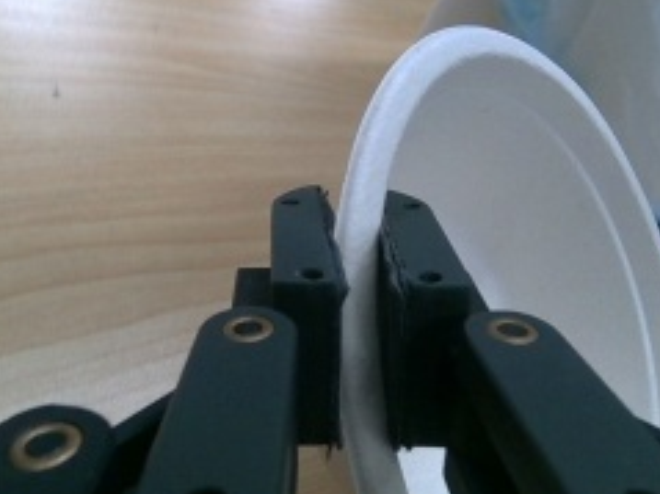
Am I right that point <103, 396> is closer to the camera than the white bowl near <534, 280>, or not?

yes

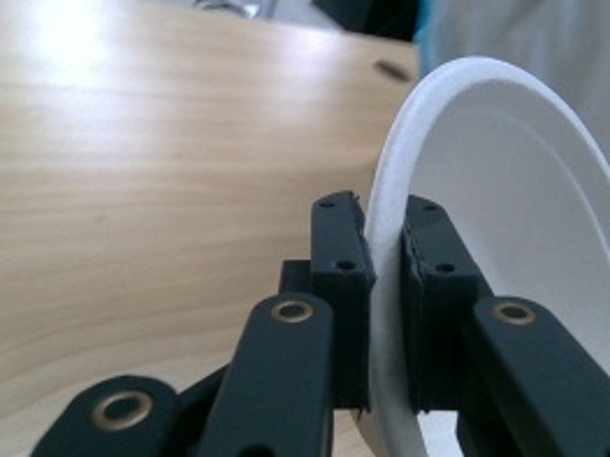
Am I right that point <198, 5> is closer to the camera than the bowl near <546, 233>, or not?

no

